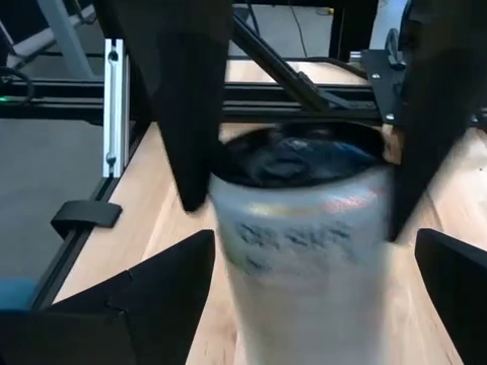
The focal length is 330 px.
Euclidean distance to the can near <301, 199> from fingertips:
3.7 cm
